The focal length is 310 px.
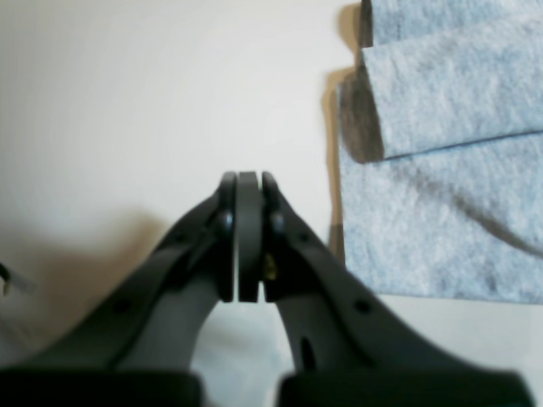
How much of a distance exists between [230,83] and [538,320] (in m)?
0.245

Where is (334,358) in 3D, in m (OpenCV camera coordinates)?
(0.013, 0.033, 0.065)

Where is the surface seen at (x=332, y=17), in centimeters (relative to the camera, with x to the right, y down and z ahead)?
(4.0, -12.5, 21.0)

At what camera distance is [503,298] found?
185 millimetres

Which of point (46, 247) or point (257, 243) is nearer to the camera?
point (257, 243)

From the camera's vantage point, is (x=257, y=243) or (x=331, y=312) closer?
(x=331, y=312)

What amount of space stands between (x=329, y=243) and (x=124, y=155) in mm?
182

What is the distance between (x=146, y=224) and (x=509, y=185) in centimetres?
24.9

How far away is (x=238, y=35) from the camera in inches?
8.93

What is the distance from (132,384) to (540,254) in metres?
0.221

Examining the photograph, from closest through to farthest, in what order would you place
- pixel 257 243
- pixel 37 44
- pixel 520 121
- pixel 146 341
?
pixel 146 341 < pixel 257 243 < pixel 520 121 < pixel 37 44

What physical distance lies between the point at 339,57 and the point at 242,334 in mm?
210

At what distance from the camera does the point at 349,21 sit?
0.679 feet

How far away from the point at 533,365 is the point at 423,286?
0.073 metres

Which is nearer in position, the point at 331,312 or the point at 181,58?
the point at 331,312

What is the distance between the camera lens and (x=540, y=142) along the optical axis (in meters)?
0.182

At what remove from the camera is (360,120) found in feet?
0.665

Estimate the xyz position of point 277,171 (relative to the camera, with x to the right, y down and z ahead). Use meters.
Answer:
(0.004, -0.023, 0.222)

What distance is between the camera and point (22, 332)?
290 millimetres

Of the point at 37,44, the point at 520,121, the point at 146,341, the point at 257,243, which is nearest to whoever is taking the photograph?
the point at 146,341

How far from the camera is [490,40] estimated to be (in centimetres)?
17.4

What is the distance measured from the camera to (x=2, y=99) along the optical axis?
0.941 ft

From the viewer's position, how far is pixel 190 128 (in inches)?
9.36
